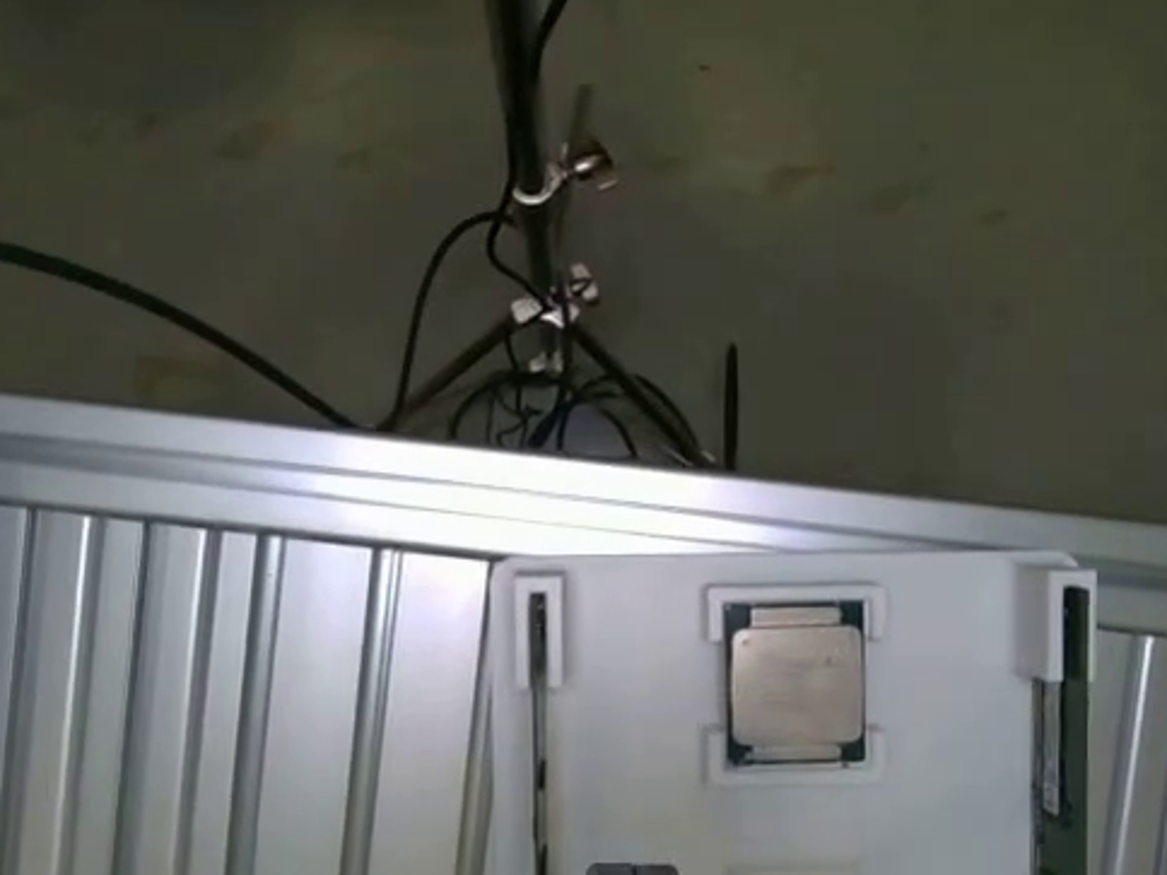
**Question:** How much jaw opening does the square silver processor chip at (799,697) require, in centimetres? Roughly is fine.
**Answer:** 4

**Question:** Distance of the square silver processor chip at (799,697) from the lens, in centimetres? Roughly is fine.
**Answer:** 30

